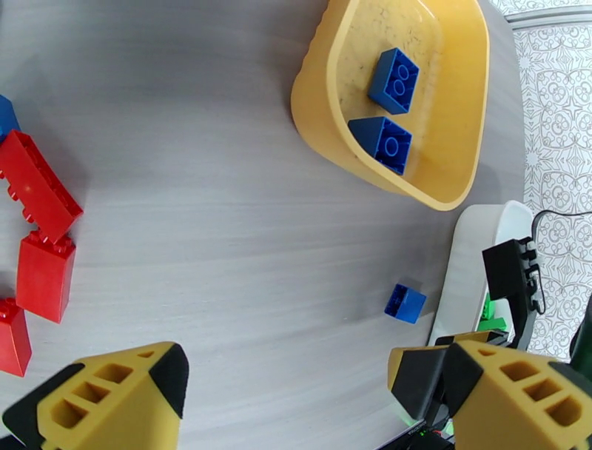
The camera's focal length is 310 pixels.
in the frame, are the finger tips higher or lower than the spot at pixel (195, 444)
Higher
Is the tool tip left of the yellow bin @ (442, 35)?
Yes
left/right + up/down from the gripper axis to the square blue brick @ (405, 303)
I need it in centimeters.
Right by 9.7 cm, down by 11.6 cm
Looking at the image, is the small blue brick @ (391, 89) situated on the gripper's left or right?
Right
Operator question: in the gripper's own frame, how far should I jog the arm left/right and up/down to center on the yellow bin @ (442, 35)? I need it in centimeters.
Right by 15.4 cm, up by 14.5 cm
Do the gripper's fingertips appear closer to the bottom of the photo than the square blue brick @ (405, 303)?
Yes
